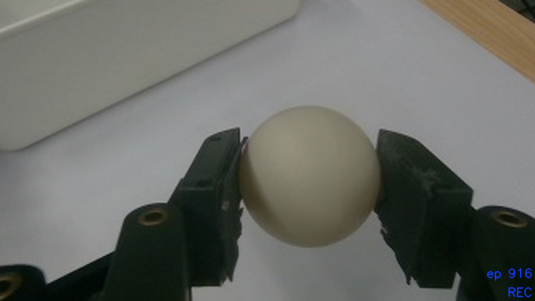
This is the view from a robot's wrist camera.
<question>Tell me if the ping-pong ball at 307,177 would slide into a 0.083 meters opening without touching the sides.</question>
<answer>yes</answer>
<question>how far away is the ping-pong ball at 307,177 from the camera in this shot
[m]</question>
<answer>Depth: 0.089 meters.</answer>
